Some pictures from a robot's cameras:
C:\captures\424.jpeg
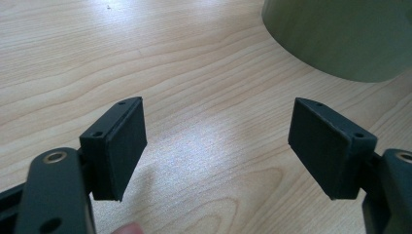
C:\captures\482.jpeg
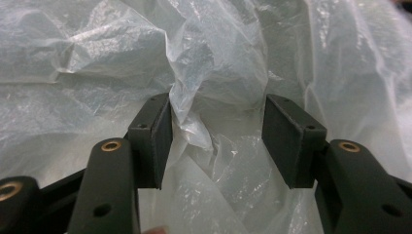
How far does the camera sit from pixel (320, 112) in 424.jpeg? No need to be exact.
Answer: 4 inches
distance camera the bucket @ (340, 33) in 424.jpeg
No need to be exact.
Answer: 7 inches
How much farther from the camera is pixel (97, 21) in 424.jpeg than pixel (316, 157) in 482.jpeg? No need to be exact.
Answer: 4 inches
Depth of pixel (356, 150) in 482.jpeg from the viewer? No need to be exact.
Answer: 3 inches
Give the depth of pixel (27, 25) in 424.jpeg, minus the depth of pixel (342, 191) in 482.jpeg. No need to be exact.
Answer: 5 inches
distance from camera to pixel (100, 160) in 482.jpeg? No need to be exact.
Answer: 3 inches
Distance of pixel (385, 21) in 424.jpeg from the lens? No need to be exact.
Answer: 6 inches
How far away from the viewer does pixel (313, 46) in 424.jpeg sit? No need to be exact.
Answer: 7 inches
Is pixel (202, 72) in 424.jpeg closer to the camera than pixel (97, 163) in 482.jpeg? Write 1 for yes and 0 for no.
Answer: 0
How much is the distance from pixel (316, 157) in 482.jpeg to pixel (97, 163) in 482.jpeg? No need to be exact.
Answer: 3 inches
